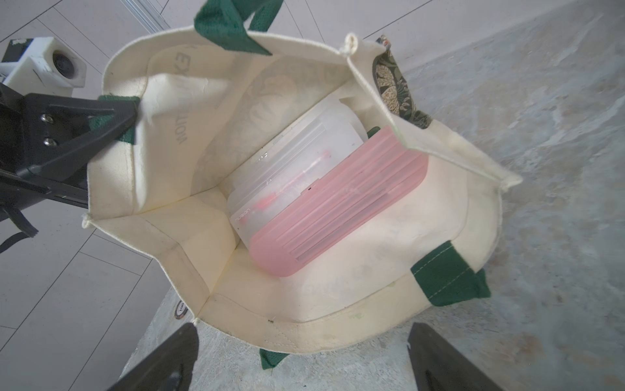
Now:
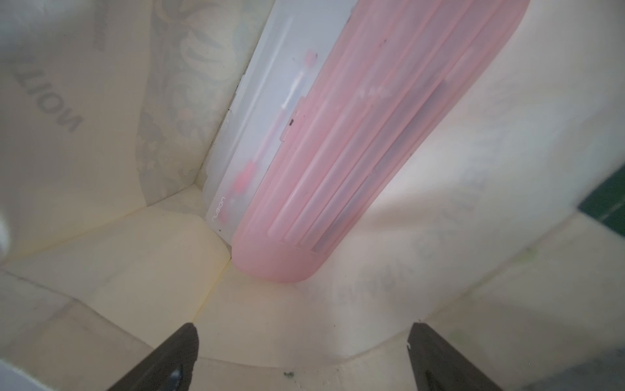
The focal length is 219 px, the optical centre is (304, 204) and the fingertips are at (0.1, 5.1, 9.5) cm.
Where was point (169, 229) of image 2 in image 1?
[208, 216]
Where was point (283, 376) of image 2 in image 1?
[268, 321]
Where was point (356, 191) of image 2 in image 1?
[334, 233]
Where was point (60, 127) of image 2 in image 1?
[176, 141]
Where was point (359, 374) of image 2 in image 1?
[308, 329]
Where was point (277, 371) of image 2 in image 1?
[264, 318]
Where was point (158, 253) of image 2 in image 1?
[204, 230]
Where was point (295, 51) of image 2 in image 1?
[319, 147]
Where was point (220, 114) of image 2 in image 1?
[256, 149]
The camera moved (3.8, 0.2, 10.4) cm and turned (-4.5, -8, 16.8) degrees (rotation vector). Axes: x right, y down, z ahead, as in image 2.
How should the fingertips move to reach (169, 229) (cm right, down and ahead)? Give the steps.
In image 1: (208, 216)
Lens distortion: small
Corrected for the turn = (208, 216) rotated by (4.5, 8, -16.8) degrees = (247, 220)
Parallax in x = 247 - 169 = 78 px
Pixels from centre = 247 - 304 = -57 px
Depth = (focal length * move right - pixels from centre * move ahead) / parallax = (219 * 3.8 - (-57) * 10.4) / 78 = (832.2 - (-592.8)) / 78 = 1425 / 78 = 18.3 cm
Right of the camera ≈ -11.3 cm
Down from the camera ≈ 1.9 cm
Offset = (right, down, depth) - fingertips = (-11.3, 1.9, 18.3) - (0.1, 5.1, 9.5) = (-11.4, -3.2, 8.8) cm
Would the fingertips close on that exact spot? no
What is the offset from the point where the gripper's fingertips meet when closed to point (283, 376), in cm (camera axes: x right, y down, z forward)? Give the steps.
In image 1: (268, 321)
Lens distortion: small
Corrected for the turn = (268, 321) rotated by (4.5, 8, -16.8) degrees = (331, 300)
Parallax in y = 300 - 376 = -76 px
Pixels from centre = 300 - 204 = 96 px
Depth = (focal length * move down - pixels from centre * move ahead) / parallax = (219 * 0.2 - 96 * 10.4) / (-76) = (43.8 - 998.4) / (-76) = -954.6 / (-76) = 12.6 cm
Right of the camera ≈ -1.2 cm
Down from the camera ≈ 9.2 cm
Offset = (right, down, depth) - fingertips = (-1.2, 9.2, 12.6) - (0.1, 5.1, 9.5) = (-1.3, 4.1, 3.1) cm
Would the fingertips close on that exact spot? no
